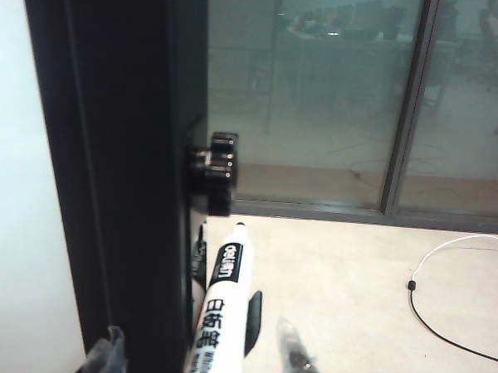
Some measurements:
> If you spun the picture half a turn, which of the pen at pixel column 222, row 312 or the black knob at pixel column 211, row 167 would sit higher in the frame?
the pen
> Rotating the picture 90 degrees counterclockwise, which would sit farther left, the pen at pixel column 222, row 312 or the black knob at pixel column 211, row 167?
the black knob
